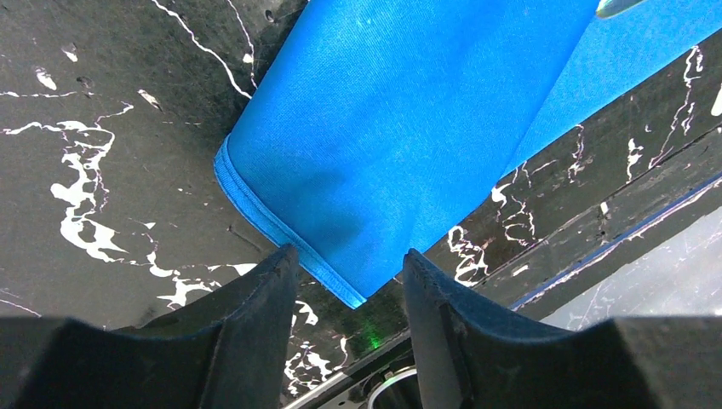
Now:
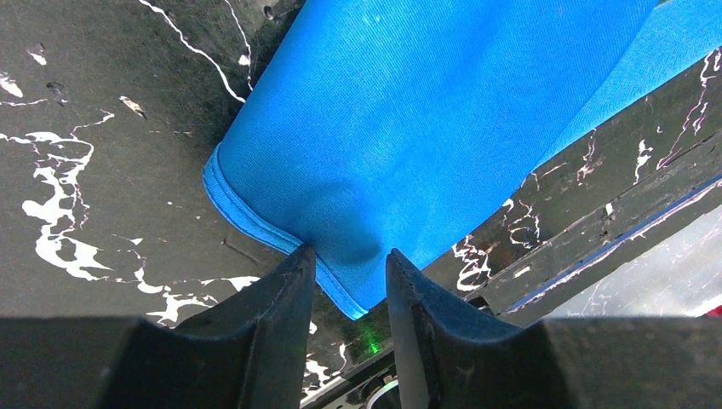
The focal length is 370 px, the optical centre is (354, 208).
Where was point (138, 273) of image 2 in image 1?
[150, 257]
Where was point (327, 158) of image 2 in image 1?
[321, 145]
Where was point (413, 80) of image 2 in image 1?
[398, 74]
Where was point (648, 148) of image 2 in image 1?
[638, 147]
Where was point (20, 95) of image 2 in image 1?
[54, 87]
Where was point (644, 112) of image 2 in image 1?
[631, 111]
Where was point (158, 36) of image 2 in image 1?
[173, 36]
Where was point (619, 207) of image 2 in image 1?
[614, 206]
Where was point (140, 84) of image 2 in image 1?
[156, 79]
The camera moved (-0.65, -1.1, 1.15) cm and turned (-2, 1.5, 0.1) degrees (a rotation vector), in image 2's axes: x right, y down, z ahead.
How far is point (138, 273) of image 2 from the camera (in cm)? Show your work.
Match in image 1: (150, 257)
Lens distortion: small
Corrected for the turn = (150, 257) rotated by (2, -1.5, -0.1) degrees = (138, 245)
Parallax in y = 245 - 273 = -28 px
Pixels from centre = 245 - 208 = 37 px
Depth = (focal length · move down - pixels from centre · move ahead) / parallax = (370 · (-1.1) - 37 · 1.15) / (-28) = (-407 - 42.55) / (-28) = -449.55 / (-28) = 16.1 cm
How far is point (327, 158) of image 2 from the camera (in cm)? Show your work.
Match in image 1: (321, 145)
Lens distortion: small
Corrected for the turn = (321, 145) rotated by (2, -1.5, -0.1) degrees = (311, 132)
Parallax in y = 132 - 158 = -26 px
Pixels from centre = 132 - 208 = -76 px
Depth = (focal length · move down - pixels from centre · move ahead) / parallax = (370 · (-1.1) - (-76) · 1.15) / (-26) = (-407 - (-87.4)) / (-26) = -319.6 / (-26) = 12.3 cm
